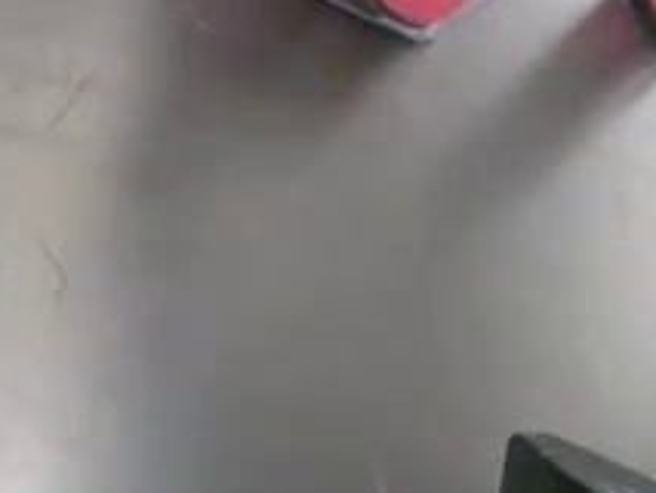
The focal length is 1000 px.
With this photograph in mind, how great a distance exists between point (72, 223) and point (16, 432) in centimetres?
8.8

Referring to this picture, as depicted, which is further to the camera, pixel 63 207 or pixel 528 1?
pixel 528 1

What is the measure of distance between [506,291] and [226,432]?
18.1 centimetres

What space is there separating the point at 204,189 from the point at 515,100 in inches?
8.59

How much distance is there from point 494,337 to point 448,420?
57mm

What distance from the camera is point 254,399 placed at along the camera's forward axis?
0.39 meters

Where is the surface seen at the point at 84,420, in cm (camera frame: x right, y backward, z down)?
(-8.6, -34.3, 6.1)

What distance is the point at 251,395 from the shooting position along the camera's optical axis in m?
0.39

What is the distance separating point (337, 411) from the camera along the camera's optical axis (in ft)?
1.35

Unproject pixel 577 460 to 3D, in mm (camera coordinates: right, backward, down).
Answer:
(23, -102, 21)

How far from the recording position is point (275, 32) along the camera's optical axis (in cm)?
48.8

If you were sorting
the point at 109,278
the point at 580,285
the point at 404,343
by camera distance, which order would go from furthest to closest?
1. the point at 580,285
2. the point at 404,343
3. the point at 109,278

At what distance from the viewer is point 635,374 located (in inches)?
20.79

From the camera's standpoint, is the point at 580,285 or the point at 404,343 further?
the point at 580,285

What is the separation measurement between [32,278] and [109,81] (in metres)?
0.10

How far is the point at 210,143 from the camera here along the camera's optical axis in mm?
435

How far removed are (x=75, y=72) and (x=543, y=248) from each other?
0.25 metres

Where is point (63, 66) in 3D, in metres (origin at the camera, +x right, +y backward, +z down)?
(-0.109, -0.406, -0.074)

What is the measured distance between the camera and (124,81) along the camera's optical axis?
422mm

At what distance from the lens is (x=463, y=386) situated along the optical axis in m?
0.46

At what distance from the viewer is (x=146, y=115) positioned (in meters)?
0.42

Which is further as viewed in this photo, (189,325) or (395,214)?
(395,214)

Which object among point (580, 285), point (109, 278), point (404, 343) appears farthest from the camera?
point (580, 285)
